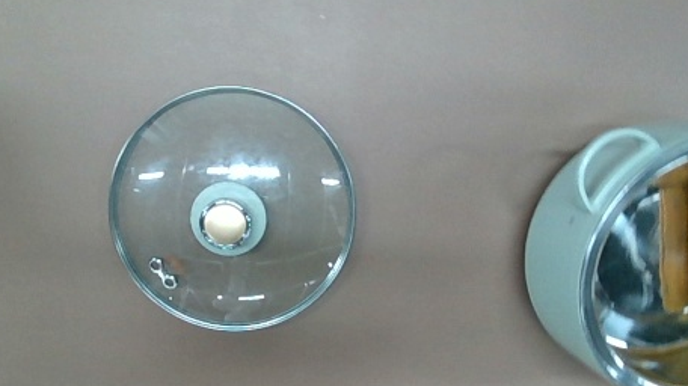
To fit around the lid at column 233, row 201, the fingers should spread 9.3 inches.
